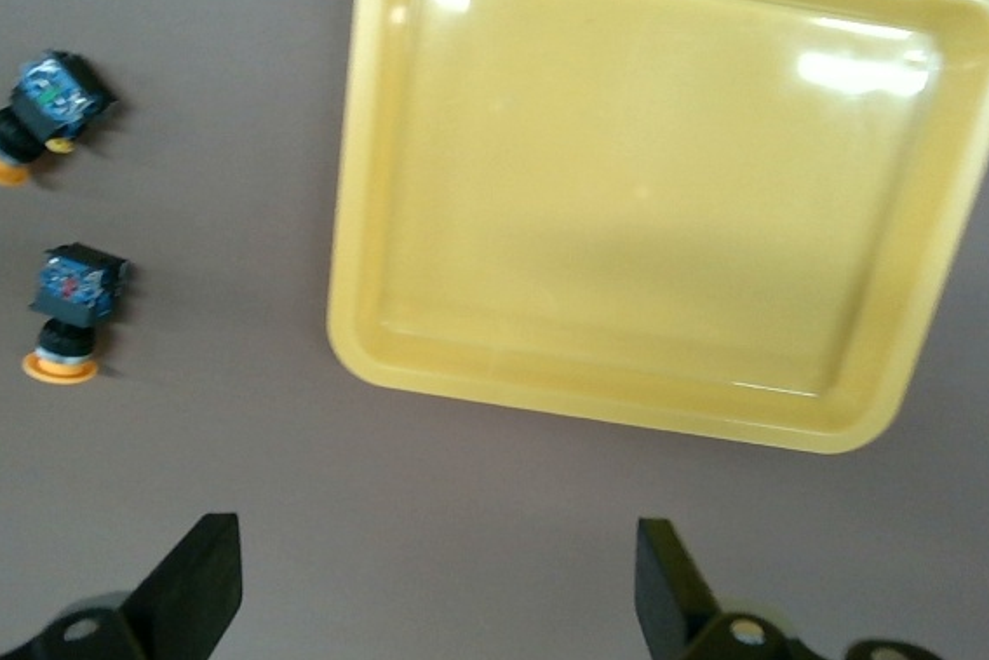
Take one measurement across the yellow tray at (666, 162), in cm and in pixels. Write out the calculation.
True span ≈ 33.3 cm
Opposite edges: (345, 125), (962, 224)
Span in the image = √((962 − 345)² + (224 − 125)²) = 625 px
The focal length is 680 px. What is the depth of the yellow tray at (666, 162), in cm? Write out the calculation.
Distance = focal length × true span ÷ span in the image = 680 × 33.3 ÷ 625 = 36.2 cm
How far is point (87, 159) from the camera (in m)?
0.395
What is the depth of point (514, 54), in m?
0.367
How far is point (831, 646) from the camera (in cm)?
47.0
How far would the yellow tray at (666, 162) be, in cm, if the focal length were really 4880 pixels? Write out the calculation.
Distance = focal length × true span ÷ span in the image = 4880 × 33.3 ÷ 625 = 260.0 cm
